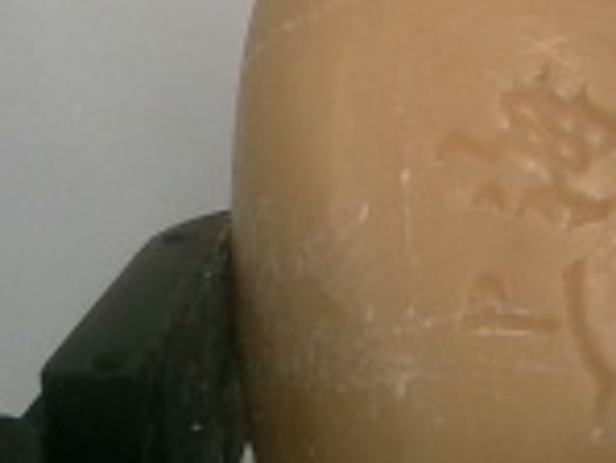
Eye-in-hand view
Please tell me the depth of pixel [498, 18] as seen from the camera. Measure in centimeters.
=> 7.9 centimeters
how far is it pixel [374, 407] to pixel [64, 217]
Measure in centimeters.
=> 11.5 centimeters
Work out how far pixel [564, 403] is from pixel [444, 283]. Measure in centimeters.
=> 1.4 centimeters
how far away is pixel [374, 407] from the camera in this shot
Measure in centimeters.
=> 7.7 centimeters
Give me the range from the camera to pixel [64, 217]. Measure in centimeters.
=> 17.8 centimeters
